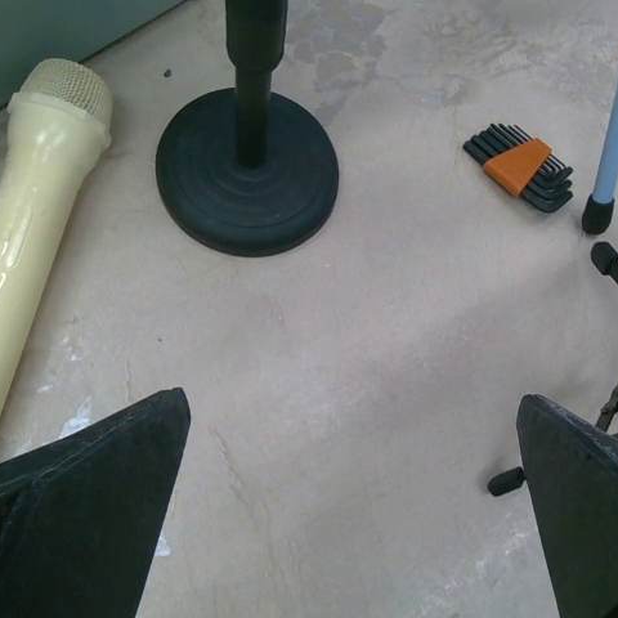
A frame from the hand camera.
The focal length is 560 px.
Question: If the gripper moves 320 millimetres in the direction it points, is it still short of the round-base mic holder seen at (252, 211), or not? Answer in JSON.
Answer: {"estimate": false}

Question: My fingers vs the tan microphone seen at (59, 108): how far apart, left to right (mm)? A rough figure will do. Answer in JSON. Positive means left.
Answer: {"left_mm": 158}

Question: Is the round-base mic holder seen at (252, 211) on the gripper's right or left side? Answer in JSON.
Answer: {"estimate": "left"}

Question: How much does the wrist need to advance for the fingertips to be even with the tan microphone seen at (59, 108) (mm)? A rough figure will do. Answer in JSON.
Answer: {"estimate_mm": 186}

